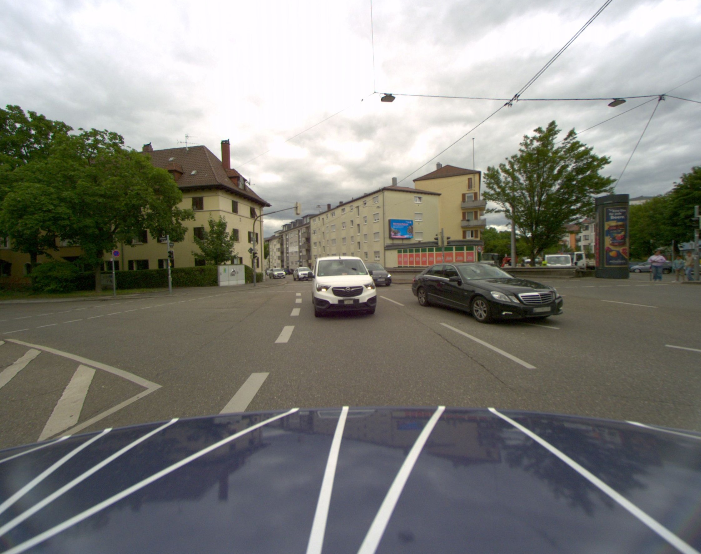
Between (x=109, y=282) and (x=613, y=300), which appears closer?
(x=613, y=300)

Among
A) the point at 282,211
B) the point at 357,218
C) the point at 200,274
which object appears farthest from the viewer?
the point at 357,218

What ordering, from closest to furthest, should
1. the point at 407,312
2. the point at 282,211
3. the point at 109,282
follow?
the point at 407,312, the point at 282,211, the point at 109,282

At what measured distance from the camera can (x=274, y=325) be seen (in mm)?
7845

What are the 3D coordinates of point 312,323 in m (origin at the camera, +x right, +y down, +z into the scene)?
(-1.07, 1.30, 7.94)

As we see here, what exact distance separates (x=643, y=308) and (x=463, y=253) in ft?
76.9

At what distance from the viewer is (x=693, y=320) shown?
684cm

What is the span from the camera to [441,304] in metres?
8.32

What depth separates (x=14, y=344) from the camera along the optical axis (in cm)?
715

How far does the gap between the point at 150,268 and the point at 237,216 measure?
31.8 feet

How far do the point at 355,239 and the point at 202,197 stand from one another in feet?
90.6

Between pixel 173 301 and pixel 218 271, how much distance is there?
27.1 ft

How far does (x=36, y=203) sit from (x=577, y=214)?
34991 mm

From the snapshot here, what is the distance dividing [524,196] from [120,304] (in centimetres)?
2629

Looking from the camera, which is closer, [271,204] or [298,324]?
[298,324]

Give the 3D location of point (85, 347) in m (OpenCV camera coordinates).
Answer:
(-6.04, 1.59, 6.46)

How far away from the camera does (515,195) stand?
65.6 ft

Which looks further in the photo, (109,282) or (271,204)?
(271,204)

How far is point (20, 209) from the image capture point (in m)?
14.9

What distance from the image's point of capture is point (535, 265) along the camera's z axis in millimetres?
21583

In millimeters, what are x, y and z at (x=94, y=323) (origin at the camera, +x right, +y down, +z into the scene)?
(-8761, 1583, 9653)

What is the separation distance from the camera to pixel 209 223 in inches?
945

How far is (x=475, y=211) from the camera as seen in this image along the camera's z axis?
43.8 metres
